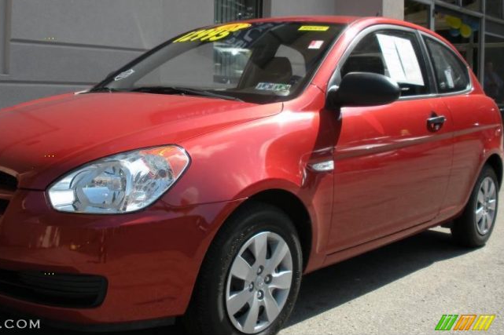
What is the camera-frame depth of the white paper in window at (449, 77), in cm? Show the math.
Edges: (446, 68), (452, 88)
Physical size across the line of sight ≈ 14.9 cm
Size in the image = sqrt((452 - 446)^2 + (88 - 68)^2) = 21 px
Focal length ≈ 630 px
Distance = focal length * physical size / size in the image = 630 * 14.9 / 21 = 447.0 cm
